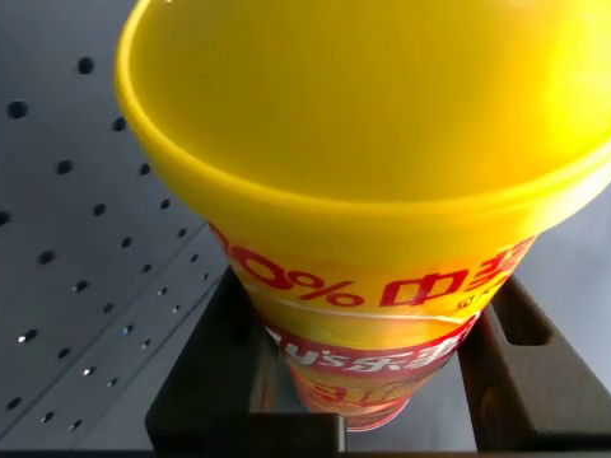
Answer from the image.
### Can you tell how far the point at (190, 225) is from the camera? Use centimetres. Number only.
23.8

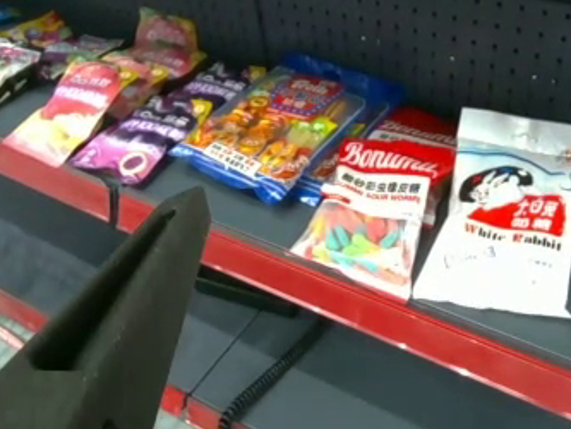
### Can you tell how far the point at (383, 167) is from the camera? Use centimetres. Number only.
57.5

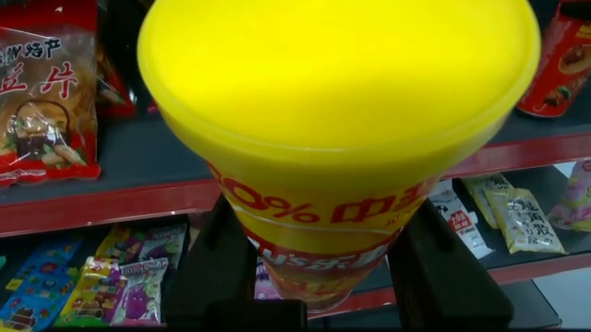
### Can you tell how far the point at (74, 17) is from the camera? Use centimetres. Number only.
41.0

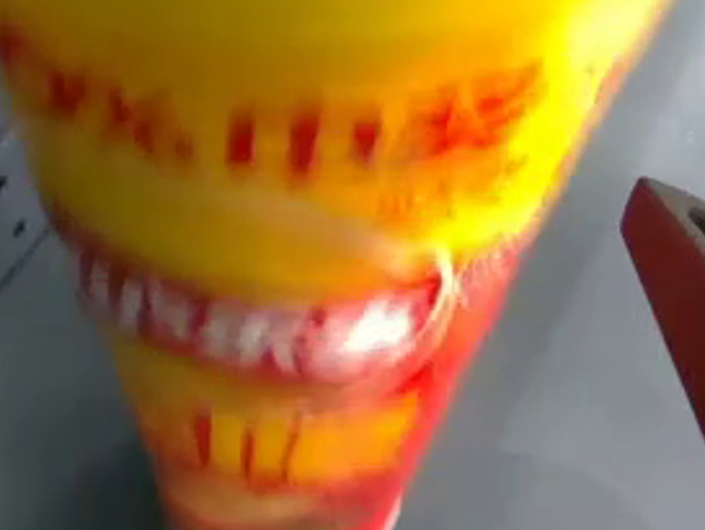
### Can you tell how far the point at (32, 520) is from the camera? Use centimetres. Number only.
22.2

